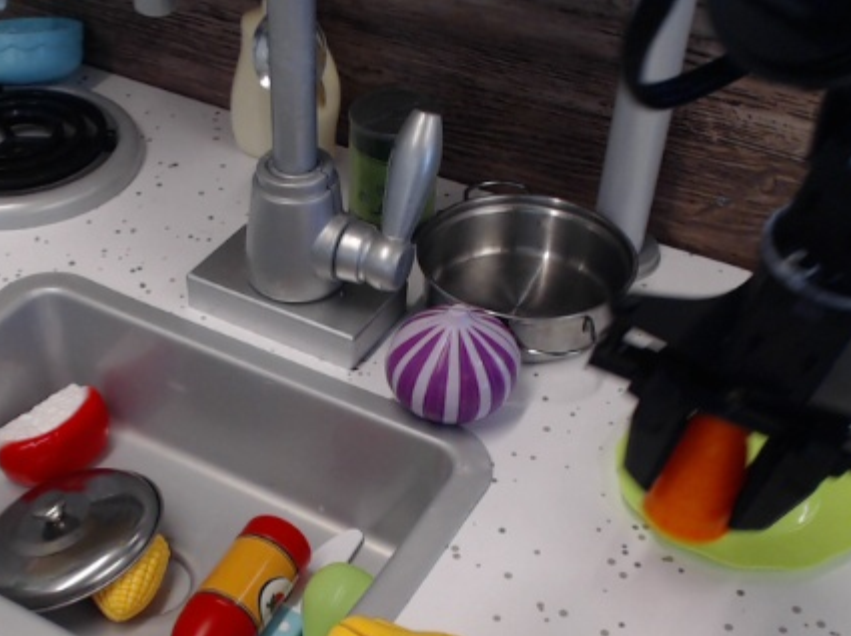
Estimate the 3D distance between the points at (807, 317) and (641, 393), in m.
0.060
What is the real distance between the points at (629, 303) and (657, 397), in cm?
3.1
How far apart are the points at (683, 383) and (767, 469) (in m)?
0.046
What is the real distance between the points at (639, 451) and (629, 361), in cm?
3.3
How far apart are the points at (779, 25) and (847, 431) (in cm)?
19.3
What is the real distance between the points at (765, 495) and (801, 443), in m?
0.025
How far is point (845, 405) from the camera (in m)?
0.369
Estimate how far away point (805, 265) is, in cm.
33.5
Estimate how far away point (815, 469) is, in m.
0.382
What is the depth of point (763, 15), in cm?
21.0
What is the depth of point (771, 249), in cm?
33.8
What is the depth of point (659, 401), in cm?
38.8
